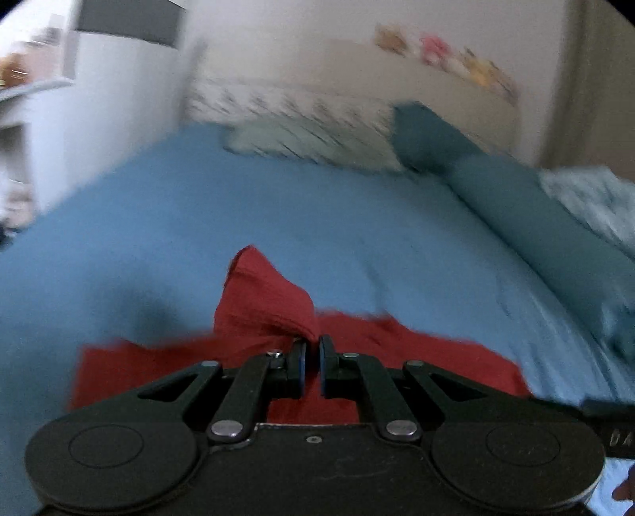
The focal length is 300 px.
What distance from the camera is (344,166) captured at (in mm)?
1034

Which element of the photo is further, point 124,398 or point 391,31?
point 391,31

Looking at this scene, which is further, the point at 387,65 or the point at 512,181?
the point at 387,65

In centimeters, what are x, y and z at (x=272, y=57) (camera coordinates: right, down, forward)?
(-20.1, -106.7, 114.2)

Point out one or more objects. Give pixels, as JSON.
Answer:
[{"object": "garment", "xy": [416, 357]}]

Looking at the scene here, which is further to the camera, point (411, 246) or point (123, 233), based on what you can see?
point (411, 246)

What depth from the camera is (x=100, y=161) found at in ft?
2.614

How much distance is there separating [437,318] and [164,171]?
2.485 ft

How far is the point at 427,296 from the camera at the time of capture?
474mm

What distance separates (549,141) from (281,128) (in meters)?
1.426

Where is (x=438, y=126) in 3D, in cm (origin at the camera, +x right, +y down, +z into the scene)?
(60.0, -71.8, 119.2)

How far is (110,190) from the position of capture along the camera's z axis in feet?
1.843

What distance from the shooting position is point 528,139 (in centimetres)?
125.1

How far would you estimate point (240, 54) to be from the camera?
1.130 metres

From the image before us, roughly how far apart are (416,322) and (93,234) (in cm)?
57.2

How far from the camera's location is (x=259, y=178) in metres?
0.789

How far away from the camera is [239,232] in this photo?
1.742 feet

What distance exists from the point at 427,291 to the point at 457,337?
0.110m
